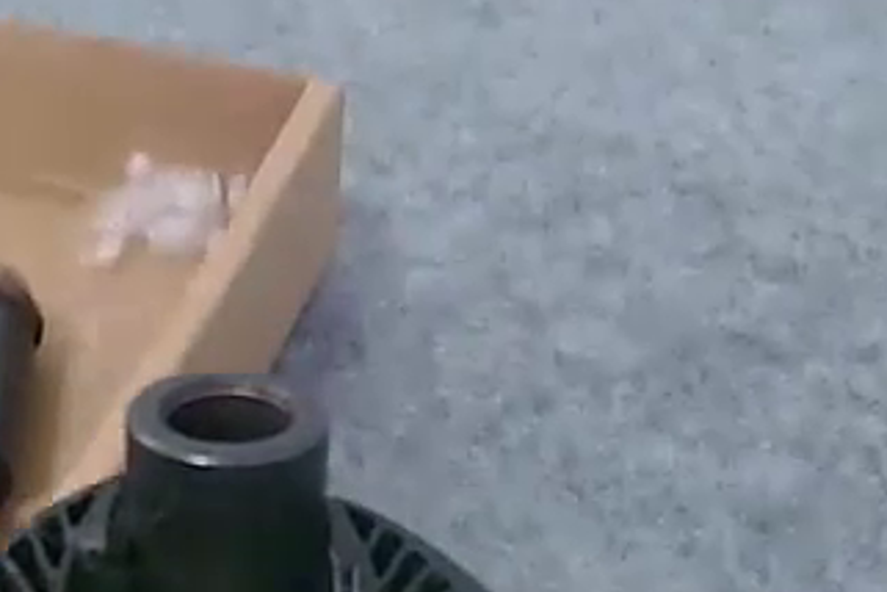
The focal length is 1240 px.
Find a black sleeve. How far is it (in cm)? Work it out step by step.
Location: (219, 554)
Edges: (125, 578), (327, 578)
Span in pixels = 327 − 125 = 202 px
Real span ≈ 1.8 cm
Distance = focal length × real span ÷ span in pixels = 1240 × 1.8 ÷ 202 = 11.0 cm
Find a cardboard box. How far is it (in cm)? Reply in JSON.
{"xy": [288, 203], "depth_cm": 21.5}
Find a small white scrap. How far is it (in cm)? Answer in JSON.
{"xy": [161, 200], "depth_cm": 25.5}
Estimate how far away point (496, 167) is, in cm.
30.0
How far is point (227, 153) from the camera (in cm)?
25.5
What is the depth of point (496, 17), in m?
0.369
